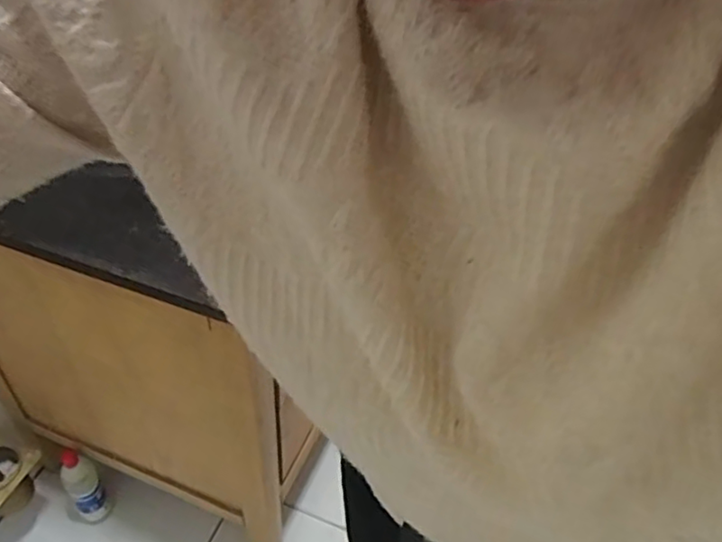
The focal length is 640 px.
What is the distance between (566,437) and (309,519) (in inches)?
46.06

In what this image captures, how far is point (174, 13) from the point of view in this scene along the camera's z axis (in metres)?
0.157

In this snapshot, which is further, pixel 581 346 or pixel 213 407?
pixel 213 407

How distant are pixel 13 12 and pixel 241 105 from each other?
7.3 centimetres

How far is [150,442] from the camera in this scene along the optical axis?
1028 millimetres

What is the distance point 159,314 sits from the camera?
739mm

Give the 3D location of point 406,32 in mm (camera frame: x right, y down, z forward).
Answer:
(10, -55, 151)

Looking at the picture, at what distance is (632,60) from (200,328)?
0.647 m

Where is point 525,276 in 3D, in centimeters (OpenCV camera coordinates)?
(3.8, 0.1, 15.4)

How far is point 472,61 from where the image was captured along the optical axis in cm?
15.1

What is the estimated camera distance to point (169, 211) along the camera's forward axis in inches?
8.08

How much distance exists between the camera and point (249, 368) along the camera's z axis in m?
0.773

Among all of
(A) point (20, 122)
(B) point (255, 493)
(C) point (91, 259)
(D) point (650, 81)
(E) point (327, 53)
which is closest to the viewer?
(D) point (650, 81)

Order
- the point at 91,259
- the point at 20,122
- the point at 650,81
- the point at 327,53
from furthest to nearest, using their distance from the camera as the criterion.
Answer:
the point at 91,259 → the point at 20,122 → the point at 327,53 → the point at 650,81

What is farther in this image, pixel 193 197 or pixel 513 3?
pixel 193 197

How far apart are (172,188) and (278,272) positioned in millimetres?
44

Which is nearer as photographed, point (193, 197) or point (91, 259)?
point (193, 197)

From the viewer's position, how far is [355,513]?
25.42 inches

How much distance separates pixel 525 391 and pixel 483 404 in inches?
0.45

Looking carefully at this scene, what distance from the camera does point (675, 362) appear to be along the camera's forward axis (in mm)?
144

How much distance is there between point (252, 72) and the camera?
0.156 m

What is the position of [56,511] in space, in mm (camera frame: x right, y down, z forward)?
(-632, 500, 1252)

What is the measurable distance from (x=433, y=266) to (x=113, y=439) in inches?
41.48
